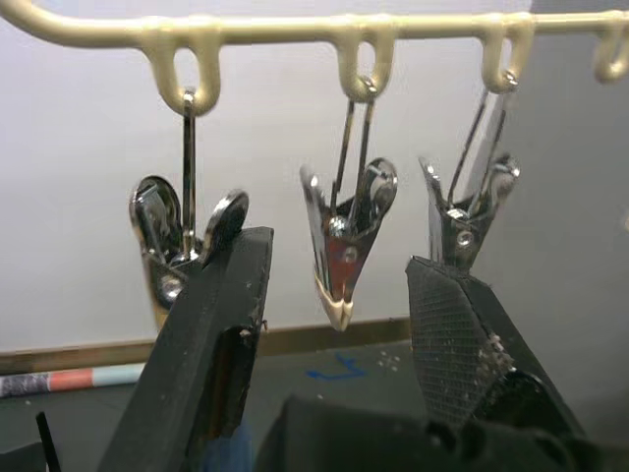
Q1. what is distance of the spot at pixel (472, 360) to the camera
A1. About 7.1 cm.

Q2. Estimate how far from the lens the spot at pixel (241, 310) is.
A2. About 6.7 cm.

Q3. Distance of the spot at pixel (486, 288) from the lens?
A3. About 8.2 cm.

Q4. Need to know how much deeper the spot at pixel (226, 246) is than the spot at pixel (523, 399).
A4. About 2.2 cm.

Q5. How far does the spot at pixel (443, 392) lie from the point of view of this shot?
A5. About 7.6 cm.

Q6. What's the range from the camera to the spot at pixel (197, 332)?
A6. About 6.3 cm.

